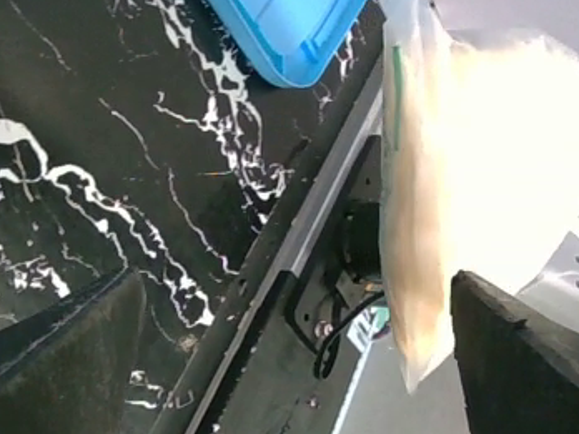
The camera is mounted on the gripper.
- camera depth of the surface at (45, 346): 9.8 cm
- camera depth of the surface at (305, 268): 48.3 cm
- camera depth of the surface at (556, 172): 18.5 cm
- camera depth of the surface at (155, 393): 37.3 cm
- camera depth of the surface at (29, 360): 9.2 cm
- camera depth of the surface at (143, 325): 36.9 cm
